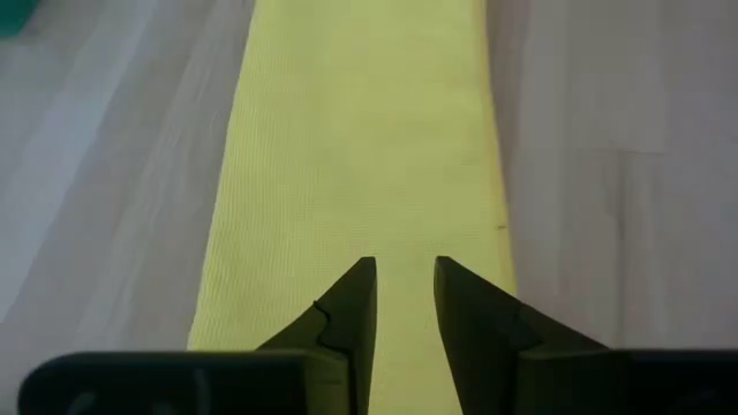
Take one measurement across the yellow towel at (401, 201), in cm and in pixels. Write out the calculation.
Actual size ≈ 15.8 cm
Edge pixels: (222, 168), (507, 221)
Apparent size = √((507 − 222)² + (221 − 168)²) = 290 px
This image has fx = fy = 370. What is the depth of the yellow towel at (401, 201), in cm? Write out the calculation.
Depth = focal length × actual size / apparent size = 370 × 15.8 / 290 = 20.2 cm
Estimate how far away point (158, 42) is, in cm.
26.1
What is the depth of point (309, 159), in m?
0.207
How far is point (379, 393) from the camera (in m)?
0.161
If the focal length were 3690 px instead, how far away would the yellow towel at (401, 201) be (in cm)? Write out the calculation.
Depth = focal length × actual size / apparent size = 3690 × 15.8 / 290 = 201.0 cm
